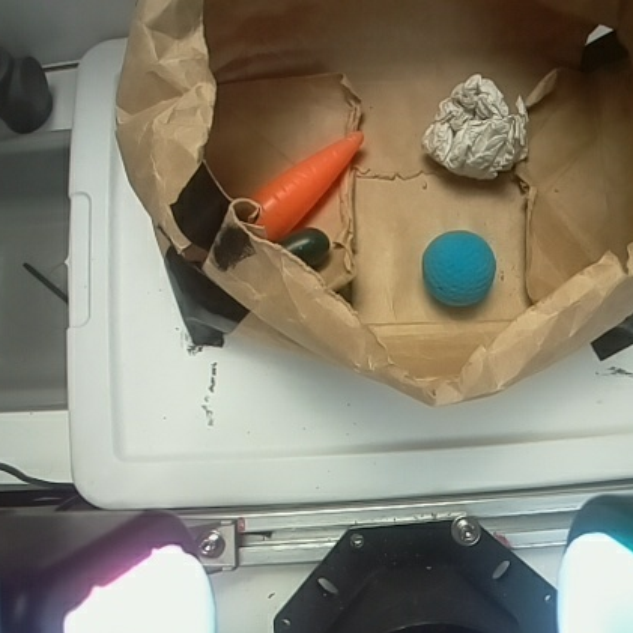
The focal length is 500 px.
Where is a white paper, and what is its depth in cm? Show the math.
Pixel: (477, 131)
Edge pixels: (439, 106), (523, 158)
Span in the image = √((523 − 439)² + (158 − 106)²) = 99 px
Real span ≈ 5.5 cm
Distance from the camera = focal length × real span / span in the image = 500 × 5.5 / 99 = 27.8 cm
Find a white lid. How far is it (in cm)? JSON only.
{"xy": [403, 429], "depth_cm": 28.2}
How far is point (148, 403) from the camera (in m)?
0.287
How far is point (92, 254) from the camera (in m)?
0.294
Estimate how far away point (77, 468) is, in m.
0.285
